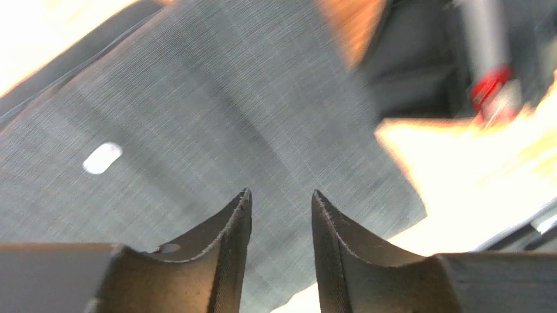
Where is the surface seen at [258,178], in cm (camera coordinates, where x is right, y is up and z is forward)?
(-1.9, -1.5, 22.3)

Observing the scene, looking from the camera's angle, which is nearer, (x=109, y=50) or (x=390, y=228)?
(x=109, y=50)

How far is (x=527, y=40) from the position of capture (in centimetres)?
9.3

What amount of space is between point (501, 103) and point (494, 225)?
22.9 cm

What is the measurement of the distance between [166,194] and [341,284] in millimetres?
184

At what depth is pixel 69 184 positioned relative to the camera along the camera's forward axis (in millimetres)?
206

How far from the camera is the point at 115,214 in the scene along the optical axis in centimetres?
21.9

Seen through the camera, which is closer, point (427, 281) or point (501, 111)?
point (427, 281)

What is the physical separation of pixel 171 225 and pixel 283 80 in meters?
0.146

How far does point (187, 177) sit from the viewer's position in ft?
0.706

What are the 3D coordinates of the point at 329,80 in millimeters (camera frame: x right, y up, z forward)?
(33, 56, 201)

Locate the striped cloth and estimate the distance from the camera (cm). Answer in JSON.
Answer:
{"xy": [196, 124], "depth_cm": 20.1}

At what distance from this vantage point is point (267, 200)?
0.231 metres

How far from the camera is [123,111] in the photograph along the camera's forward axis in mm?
191

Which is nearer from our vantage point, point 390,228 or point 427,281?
point 427,281

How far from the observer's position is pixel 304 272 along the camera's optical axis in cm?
26.6

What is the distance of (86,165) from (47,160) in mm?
25

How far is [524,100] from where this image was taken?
99 mm
